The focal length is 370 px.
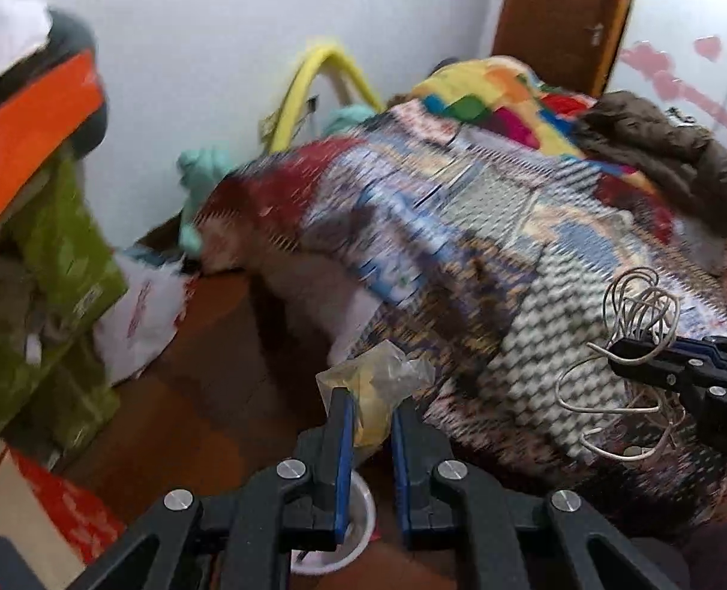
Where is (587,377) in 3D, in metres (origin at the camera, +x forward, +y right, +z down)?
(0.395, 0.282, 0.103)

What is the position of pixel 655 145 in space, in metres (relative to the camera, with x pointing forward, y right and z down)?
(0.583, 0.651, -0.345)

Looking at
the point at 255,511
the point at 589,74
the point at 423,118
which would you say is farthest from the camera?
the point at 589,74

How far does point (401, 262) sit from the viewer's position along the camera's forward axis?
1.436 ft

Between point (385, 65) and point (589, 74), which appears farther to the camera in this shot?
point (589, 74)

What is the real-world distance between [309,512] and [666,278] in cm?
66.0

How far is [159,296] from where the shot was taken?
2.560 ft

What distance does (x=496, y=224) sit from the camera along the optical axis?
505 millimetres

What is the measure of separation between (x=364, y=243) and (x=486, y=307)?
166 mm

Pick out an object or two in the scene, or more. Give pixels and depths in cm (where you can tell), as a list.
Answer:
- crumpled clear plastic wrapper (373,379)
- brown jacket (673,160): 55.6 cm
- white plastic bag (140,316): 74.1 cm
- brown floor (212,388): 78.2 cm
- round white container (349,546)
- patchwork blanket (493,232): 48.9 cm

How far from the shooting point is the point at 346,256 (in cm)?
46.0

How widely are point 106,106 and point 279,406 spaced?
79.0 cm

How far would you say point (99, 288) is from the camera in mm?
475

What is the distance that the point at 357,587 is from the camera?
524 millimetres

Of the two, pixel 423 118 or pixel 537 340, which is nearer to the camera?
pixel 537 340

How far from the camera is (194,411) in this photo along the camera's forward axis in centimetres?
73.8

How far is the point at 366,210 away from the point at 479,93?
642mm

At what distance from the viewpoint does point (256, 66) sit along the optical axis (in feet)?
3.358
